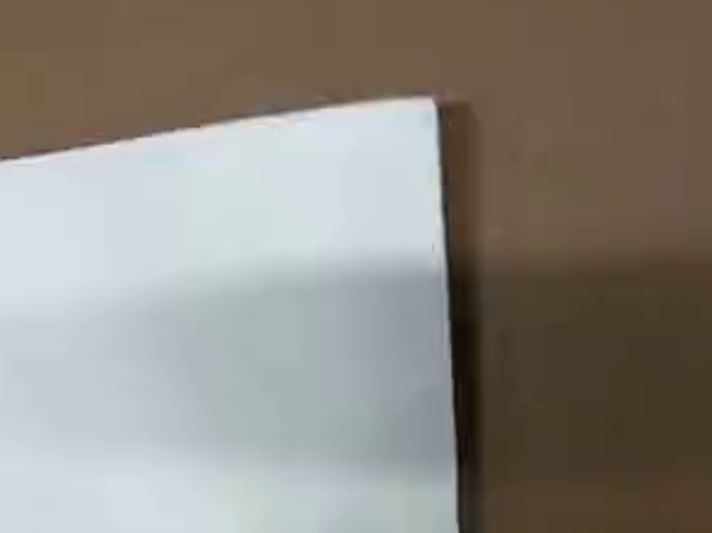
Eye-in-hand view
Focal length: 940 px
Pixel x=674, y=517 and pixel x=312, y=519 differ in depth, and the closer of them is pixel x=674, y=517.
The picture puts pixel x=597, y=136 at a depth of 12.8 centimeters.
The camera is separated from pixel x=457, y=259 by 13.8 centimeters.
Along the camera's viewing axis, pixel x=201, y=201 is 16.1 centimeters out.
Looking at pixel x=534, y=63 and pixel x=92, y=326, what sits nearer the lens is pixel x=534, y=63.
